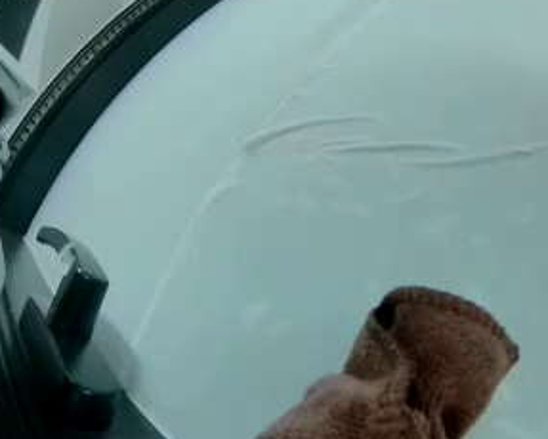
### With the surface at x=119, y=285 as zero, what's the depth of the surface at x=256, y=104 (m)? Answer in a sentence.
From the camera, the surface at x=256, y=104 is more distant than the surface at x=119, y=285 by 0.034 m.

### Guess how far the surface at x=388, y=117 is from the lens. Answer in m. Answer in a sentence.
The estimated depth of the surface at x=388, y=117 from the camera is 0.171 m.

### What distance separates the surface at x=535, y=62 from the camera (m)? Tell me briefly.
The camera depth at the surface at x=535, y=62 is 0.152 m.

### Which of the surface at x=447, y=344 and the surface at x=358, y=157 is at the front, depth-wise? Answer in a sentence.
Between the surface at x=447, y=344 and the surface at x=358, y=157, the one closer to the camera is the surface at x=447, y=344.

### Distance of the surface at x=535, y=62 relative to the surface at x=447, y=344 (m)? Answer in a sentence.
The surface at x=535, y=62 lies at a distance from the surface at x=447, y=344 of about 0.222 m.

